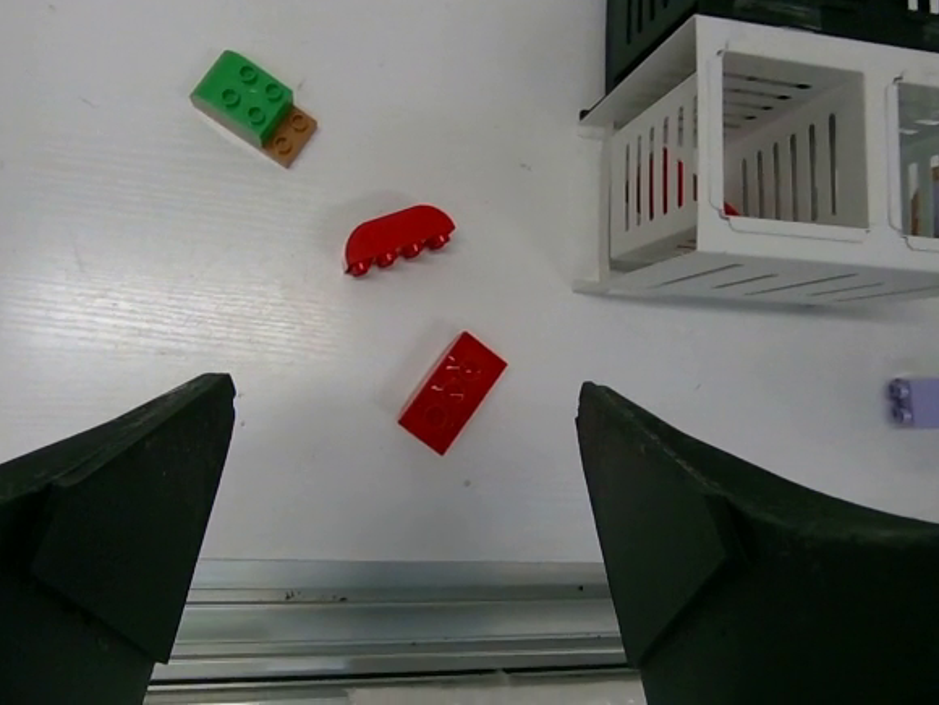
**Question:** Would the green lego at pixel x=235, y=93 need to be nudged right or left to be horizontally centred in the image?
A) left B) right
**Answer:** B

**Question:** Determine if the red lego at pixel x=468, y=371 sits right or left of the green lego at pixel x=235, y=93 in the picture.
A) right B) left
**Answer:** A

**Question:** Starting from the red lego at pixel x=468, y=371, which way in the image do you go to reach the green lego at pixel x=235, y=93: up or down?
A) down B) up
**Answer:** B

